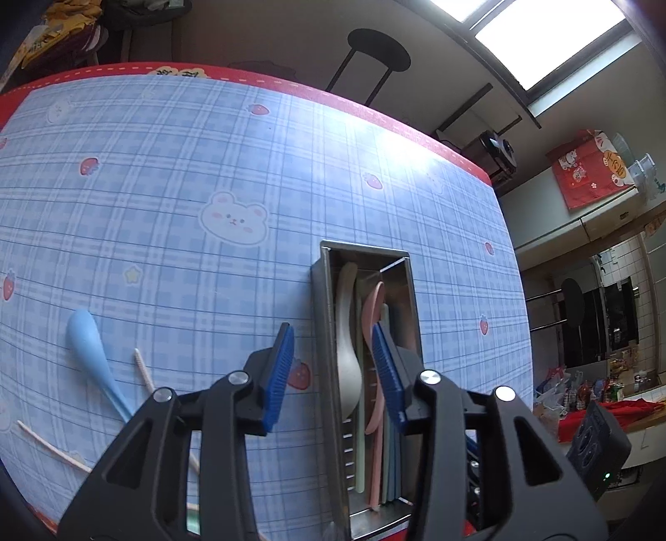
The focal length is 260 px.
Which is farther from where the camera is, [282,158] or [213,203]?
[282,158]

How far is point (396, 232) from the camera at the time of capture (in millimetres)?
314

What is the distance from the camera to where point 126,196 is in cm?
18.0

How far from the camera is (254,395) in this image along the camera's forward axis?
0.070 meters

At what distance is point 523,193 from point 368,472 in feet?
6.361

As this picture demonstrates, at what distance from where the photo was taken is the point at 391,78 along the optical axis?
3.065ft

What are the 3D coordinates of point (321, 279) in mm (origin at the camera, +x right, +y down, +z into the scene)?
(-9, 9, 206)

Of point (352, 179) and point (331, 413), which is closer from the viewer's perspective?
point (331, 413)

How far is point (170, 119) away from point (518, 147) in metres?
1.883

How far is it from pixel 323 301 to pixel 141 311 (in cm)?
15.3

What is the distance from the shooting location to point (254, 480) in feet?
0.505

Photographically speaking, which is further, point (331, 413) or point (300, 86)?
point (300, 86)

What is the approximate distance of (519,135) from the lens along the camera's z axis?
114.9 centimetres

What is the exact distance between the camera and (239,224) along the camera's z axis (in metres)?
0.227

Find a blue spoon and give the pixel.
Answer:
[94,354]

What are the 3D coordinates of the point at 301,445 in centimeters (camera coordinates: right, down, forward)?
(-2.8, 15.6, 18.4)

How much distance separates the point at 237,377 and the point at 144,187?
22.3 cm

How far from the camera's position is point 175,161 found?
21.3 cm
